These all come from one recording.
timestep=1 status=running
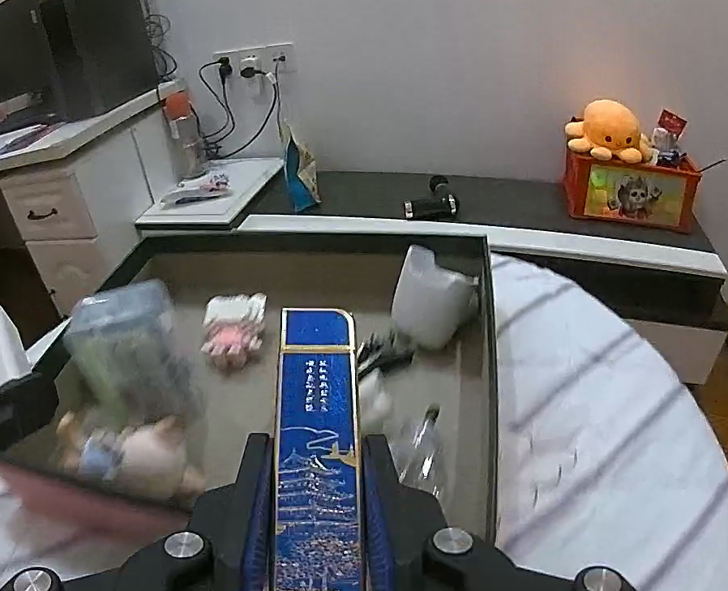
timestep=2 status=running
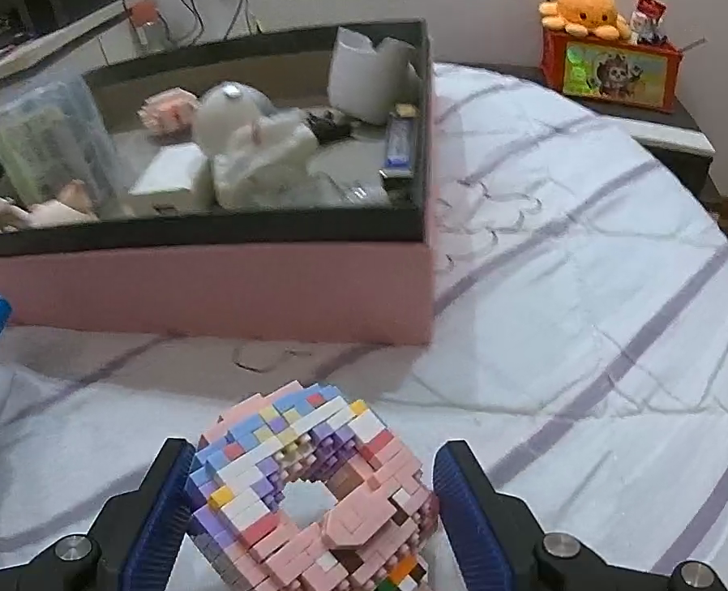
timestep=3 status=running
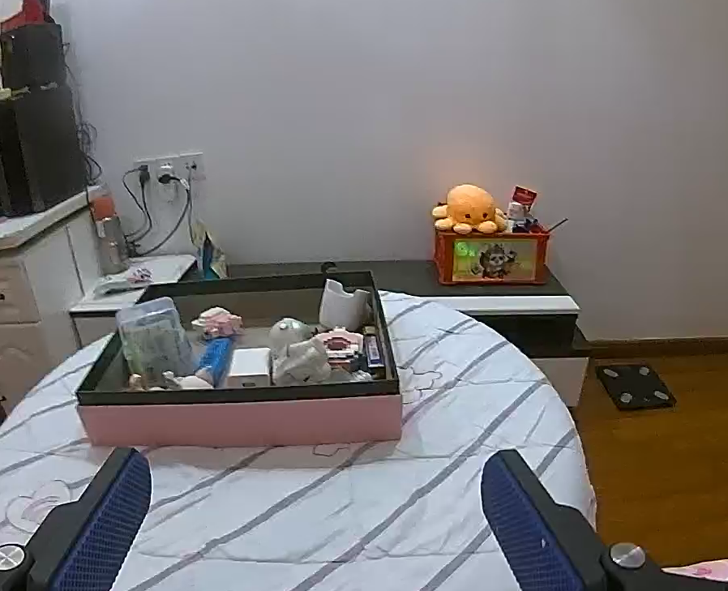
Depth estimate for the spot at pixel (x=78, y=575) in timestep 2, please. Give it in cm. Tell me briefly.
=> I'd say 6.0 cm.
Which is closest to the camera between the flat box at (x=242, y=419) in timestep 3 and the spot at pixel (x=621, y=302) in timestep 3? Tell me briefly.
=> The flat box at (x=242, y=419) in timestep 3 is closest.
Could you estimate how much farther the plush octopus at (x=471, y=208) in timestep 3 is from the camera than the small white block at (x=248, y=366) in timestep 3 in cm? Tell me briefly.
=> Something like 91.3 cm.
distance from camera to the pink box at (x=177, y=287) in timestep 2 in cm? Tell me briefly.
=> Roughly 17.7 cm.
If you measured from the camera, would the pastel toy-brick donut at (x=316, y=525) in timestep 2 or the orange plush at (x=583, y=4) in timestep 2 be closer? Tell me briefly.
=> The pastel toy-brick donut, I think.
